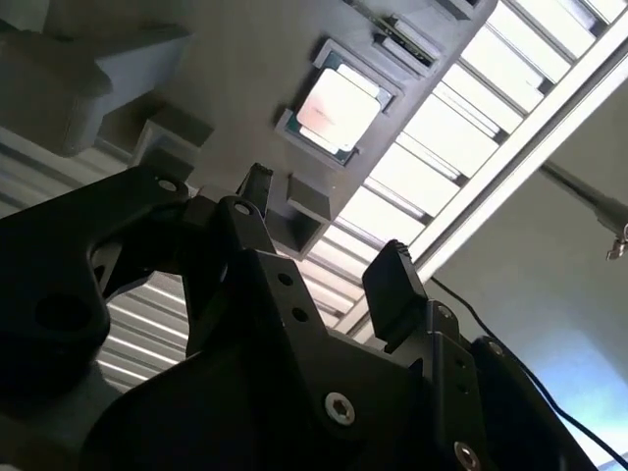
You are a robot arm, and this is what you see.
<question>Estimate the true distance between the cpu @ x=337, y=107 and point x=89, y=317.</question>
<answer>8.1 in</answer>
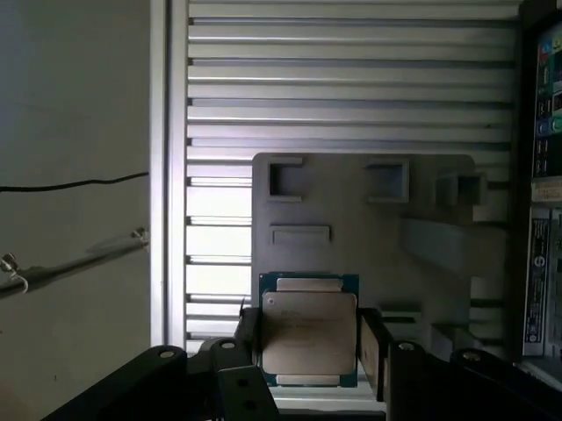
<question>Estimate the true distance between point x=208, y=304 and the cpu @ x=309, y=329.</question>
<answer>8.7 in</answer>
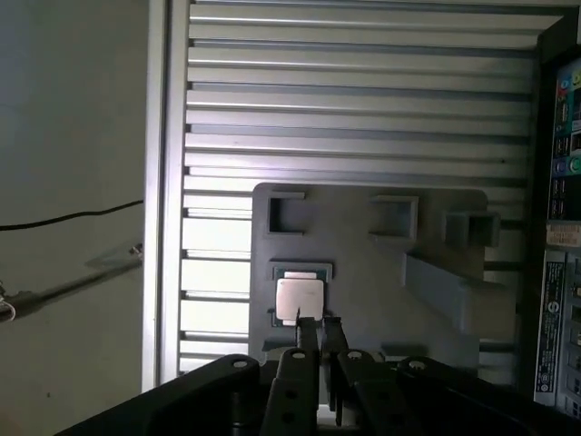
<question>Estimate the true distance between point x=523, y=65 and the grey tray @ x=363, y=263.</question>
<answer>9.3 in</answer>
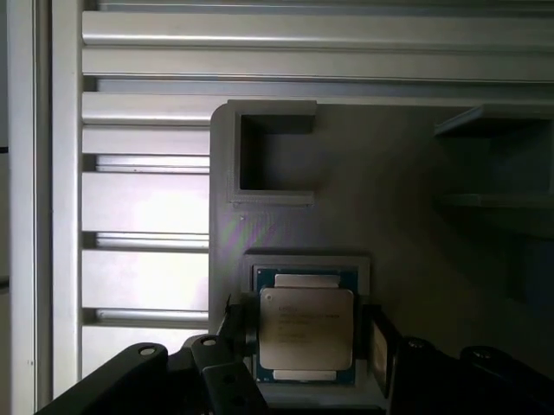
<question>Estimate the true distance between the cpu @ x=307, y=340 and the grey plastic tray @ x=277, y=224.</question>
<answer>2.2 in</answer>
